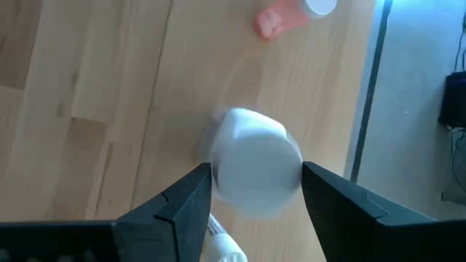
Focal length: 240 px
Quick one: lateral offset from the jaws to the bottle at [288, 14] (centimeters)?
2.3 cm to the right.

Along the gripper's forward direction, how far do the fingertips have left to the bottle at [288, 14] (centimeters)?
I'd say 7.9 cm.

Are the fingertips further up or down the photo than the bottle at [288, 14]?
The fingertips are further down in the photo.

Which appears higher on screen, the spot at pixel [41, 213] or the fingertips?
The fingertips are higher in the image.

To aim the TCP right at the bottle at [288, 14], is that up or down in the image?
Up, toward the bottle at [288, 14].

